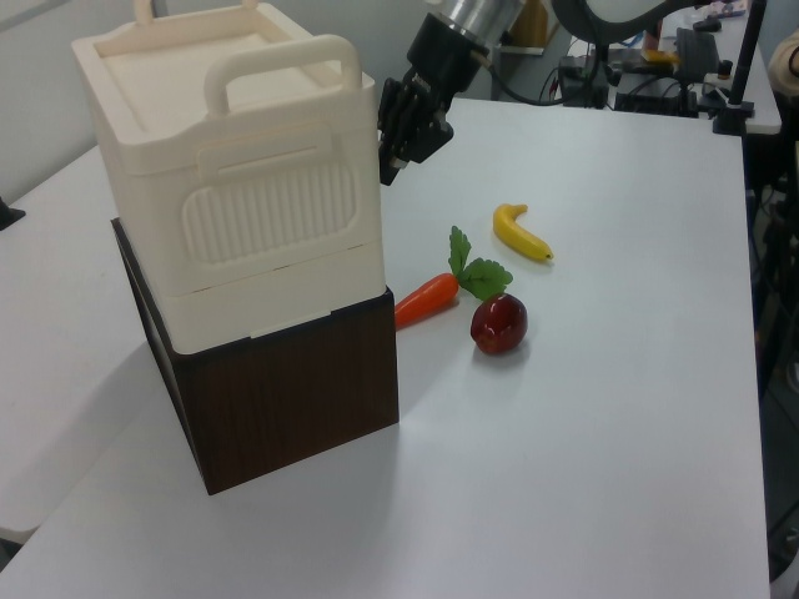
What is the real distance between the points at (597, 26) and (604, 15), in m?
0.01
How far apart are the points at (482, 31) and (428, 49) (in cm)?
5.6
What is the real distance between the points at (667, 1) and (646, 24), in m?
0.02
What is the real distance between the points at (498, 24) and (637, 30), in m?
0.14
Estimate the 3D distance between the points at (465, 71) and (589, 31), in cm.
14.1
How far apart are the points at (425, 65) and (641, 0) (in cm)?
21.6
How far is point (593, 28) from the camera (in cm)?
67.0
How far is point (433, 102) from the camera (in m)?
0.78
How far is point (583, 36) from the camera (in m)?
0.69
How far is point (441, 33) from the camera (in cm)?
75.5
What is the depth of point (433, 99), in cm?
78.0
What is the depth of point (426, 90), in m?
0.79
